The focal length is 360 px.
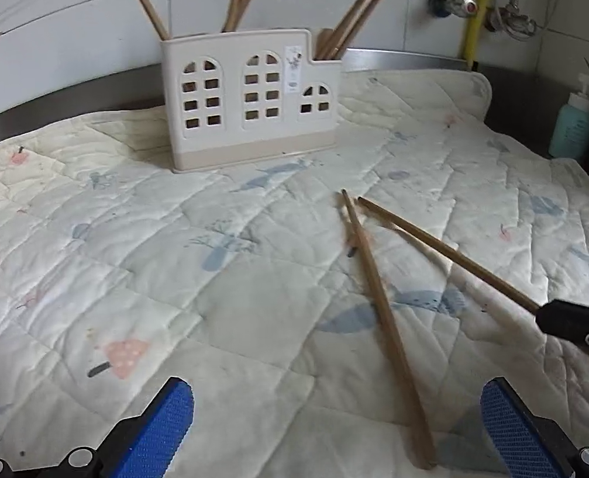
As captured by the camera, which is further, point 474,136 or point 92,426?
point 474,136

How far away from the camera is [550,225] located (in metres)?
0.28

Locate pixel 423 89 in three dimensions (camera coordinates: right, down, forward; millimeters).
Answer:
(185, -229, 483)

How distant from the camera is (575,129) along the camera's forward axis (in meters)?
0.42

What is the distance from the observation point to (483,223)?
27.7 cm

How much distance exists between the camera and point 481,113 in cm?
53.5

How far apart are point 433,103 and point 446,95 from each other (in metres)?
0.03

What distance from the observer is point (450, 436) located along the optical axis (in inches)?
5.22

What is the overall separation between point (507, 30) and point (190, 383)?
64.8 cm

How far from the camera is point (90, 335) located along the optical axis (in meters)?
0.19

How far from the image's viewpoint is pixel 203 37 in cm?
29.6

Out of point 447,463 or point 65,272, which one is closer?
point 447,463

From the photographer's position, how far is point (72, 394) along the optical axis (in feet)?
0.50

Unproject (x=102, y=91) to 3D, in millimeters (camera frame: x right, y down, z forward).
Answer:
(-240, -186, 373)

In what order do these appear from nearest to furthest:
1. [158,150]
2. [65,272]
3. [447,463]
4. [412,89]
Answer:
[447,463]
[65,272]
[158,150]
[412,89]

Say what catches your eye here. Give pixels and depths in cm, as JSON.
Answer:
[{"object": "teal bottle", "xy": [574, 126], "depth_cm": 42.2}, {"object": "white utensil holder", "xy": [250, 96], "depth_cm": 34.6}, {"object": "quilted cloth", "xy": [229, 322], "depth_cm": 19.5}]

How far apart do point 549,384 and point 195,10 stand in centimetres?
50.6

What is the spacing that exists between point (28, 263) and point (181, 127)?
196 mm
